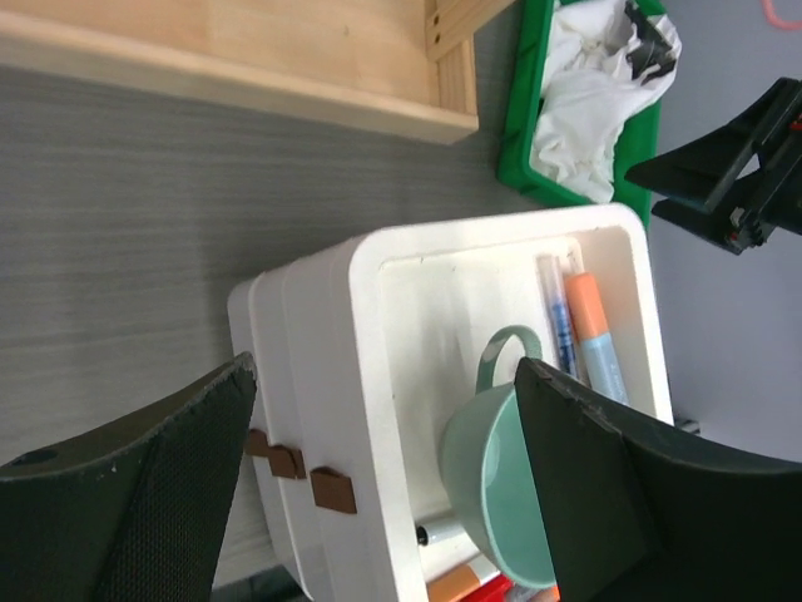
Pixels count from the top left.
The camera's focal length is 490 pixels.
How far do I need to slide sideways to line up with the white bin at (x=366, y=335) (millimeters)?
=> left 13mm
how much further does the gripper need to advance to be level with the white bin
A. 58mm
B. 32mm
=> A
